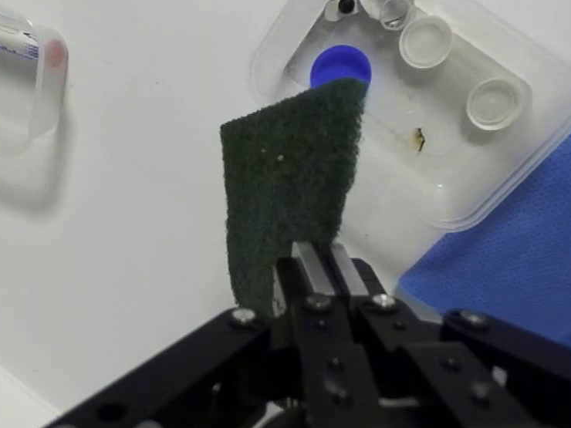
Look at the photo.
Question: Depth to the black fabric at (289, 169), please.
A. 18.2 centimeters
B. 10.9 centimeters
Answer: A. 18.2 centimeters

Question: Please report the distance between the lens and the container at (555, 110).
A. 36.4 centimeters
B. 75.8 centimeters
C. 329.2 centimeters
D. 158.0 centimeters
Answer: A. 36.4 centimeters

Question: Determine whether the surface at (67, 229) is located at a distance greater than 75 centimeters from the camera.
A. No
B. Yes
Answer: A. No

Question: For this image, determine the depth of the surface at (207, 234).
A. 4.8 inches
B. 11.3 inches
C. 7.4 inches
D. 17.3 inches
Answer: D. 17.3 inches

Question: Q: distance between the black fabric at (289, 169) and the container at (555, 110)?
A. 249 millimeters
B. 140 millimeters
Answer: A. 249 millimeters

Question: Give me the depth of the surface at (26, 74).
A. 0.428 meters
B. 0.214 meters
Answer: A. 0.428 meters

